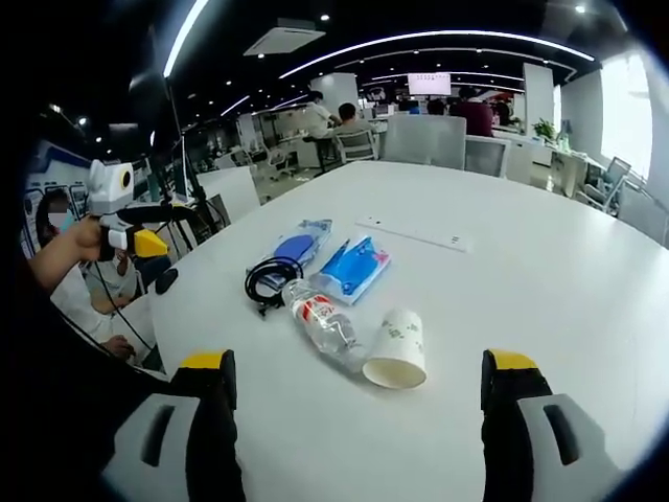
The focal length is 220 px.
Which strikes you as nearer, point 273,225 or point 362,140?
point 273,225

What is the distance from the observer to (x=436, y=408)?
207 mm

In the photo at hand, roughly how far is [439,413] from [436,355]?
8.5 centimetres

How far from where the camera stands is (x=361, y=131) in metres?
2.41

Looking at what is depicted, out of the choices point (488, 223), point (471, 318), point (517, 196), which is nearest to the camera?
point (471, 318)

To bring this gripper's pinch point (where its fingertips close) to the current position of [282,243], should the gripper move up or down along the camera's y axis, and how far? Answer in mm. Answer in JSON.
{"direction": "up", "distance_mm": 85}

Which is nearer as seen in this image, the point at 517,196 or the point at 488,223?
the point at 488,223

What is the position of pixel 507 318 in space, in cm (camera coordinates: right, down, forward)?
(24.4, 10.1, 28.2)

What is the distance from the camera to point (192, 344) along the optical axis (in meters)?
0.32

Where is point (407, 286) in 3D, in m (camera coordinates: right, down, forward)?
(0.093, 0.054, 0.379)

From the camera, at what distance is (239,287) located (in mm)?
440

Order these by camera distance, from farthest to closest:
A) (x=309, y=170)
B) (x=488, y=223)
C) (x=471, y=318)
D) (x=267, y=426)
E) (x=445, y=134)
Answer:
(x=309, y=170)
(x=445, y=134)
(x=488, y=223)
(x=471, y=318)
(x=267, y=426)

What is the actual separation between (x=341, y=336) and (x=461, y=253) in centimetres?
30.4

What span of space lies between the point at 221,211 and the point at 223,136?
417.2 cm

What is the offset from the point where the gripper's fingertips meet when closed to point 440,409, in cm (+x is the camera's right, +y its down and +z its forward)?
(9.2, 12.9, 7.6)

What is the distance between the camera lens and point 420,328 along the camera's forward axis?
25.6 cm

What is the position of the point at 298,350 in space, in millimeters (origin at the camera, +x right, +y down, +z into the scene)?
(-83, 143, 304)

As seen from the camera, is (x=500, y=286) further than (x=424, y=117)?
No

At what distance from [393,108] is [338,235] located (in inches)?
144.80

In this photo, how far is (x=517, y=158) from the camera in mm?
2025

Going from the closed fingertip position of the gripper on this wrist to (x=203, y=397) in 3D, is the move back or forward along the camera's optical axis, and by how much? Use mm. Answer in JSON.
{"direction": "back", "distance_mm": 72}

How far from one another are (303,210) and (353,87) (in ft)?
18.32

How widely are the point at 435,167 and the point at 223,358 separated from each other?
1.05m

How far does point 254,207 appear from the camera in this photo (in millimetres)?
2228

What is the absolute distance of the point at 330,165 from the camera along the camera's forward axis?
3.65 metres

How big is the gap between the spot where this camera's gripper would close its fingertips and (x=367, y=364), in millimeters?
111

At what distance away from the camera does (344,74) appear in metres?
4.29
